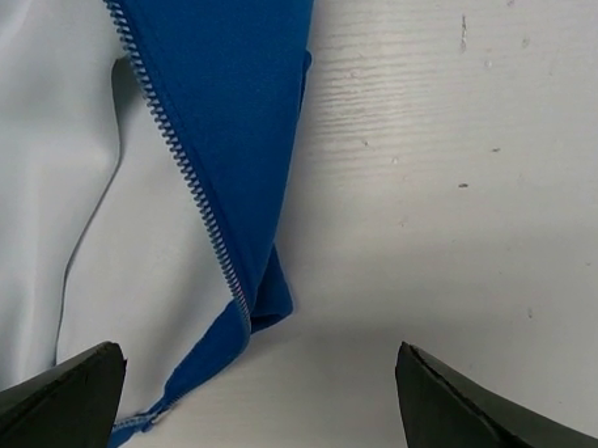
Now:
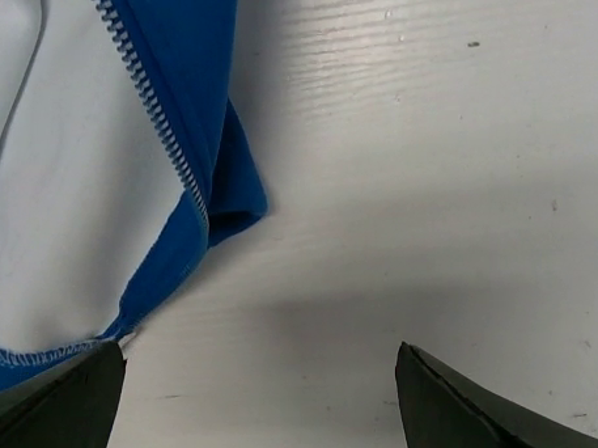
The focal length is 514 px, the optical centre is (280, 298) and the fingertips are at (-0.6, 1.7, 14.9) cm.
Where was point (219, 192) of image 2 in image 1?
[259, 303]
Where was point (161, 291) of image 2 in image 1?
[202, 376]
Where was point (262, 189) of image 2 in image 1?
[290, 296]
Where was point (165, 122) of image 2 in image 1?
[220, 238]
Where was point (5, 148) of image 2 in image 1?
[77, 258]
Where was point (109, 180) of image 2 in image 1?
[173, 293]
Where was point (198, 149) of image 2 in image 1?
[246, 267]
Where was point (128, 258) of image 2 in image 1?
[178, 351]
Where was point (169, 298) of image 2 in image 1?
[207, 381]
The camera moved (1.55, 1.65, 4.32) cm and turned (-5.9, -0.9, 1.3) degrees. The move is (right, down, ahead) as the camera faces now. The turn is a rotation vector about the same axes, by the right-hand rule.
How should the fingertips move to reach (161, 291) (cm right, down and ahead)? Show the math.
Match in image 1: (202, 376)
Lens distortion: small
With the camera's turn undone = (202, 376) rotated by (5.9, 0.9, -1.3) degrees = (212, 324)
Parallax in x = 212 − 161 = 51 px
Pixels from centre = 212 − 280 = -68 px
Depth = (focal length × move right − pixels from centre × move ahead) / parallax = (514 × 1.55 − (-68) × 4.32) / 51 = (796.7 − (-293.76)) / 51 = 1090.46 / 51 = 21.4 cm
Right of the camera = (x − centre x) × depth / focal length = (161 − 280) × 21.4 / 514 = -5.0 cm
Down from the camera = (y − centre y) × depth / focal length = (291 − 298) × 21.4 / 514 = -0.3 cm
From the fingertips = (right, down, depth) − fingertips = (-5.0, -0.3, 21.4) − (-0.6, 1.7, 14.9) = (-4.4, -2.0, 6.5) cm
If I closed now, would that point be between the fingertips? no
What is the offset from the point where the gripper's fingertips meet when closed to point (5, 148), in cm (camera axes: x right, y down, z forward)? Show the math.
Match in image 1: (77, 258)
Lens distortion: small
With the camera's turn undone = (77, 258) rotated by (5.9, 0.9, -1.3) degrees = (82, 209)
Parallax in x = 82 − 5 = 77 px
Pixels from centre = 82 − 280 = -198 px
Depth = (focal length × move right − pixels from centre × move ahead) / parallax = (514 × 1.55 − (-198) × 4.32) / 77 = (796.7 − (-855.36)) / 77 = 1652.06 / 77 = 21.5 cm
Right of the camera ≈ -11.7 cm
Down from the camera ≈ -6.3 cm
From the fingertips = (right, down, depth) − fingertips = (-11.7, -6.3, 21.5) − (-0.6, 1.7, 14.9) = (-11.1, -8.0, 6.6) cm
If I closed now, would that point be between the fingertips? no
